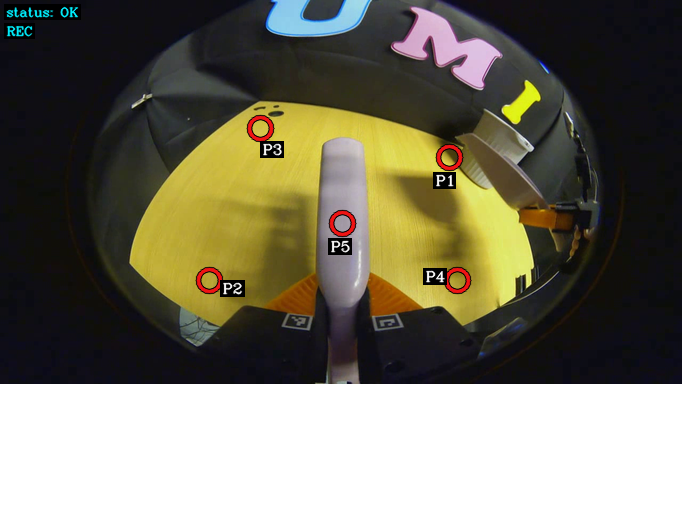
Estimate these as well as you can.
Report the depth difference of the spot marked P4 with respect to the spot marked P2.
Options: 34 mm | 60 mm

60 mm

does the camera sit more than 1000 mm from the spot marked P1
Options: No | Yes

No

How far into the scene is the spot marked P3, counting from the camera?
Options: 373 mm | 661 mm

373 mm

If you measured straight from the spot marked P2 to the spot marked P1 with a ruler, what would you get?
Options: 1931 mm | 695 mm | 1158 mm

695 mm

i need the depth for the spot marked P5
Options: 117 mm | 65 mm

117 mm

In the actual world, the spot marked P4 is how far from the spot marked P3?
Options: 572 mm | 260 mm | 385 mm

572 mm

